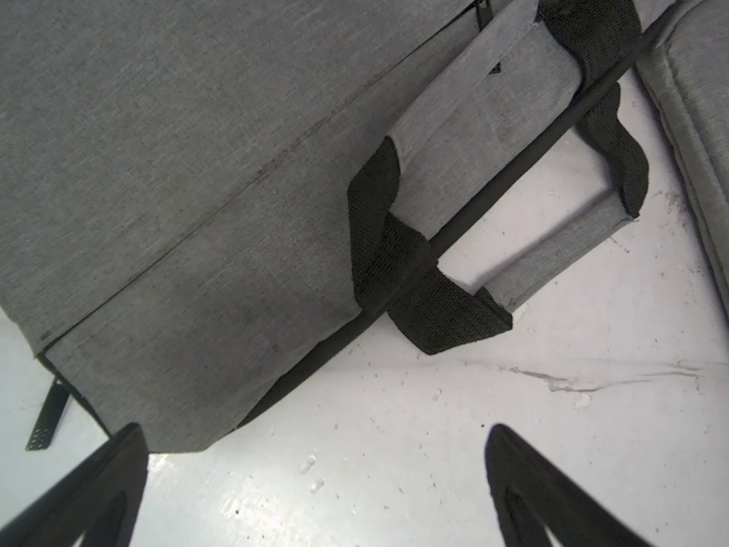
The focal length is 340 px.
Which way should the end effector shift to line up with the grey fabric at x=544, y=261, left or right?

That's right.

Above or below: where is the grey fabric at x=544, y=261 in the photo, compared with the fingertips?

In the photo, the grey fabric at x=544, y=261 is above the fingertips.

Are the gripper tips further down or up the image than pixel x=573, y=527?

In the image, the gripper tips appear further up.

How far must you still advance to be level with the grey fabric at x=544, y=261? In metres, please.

0.099 metres.

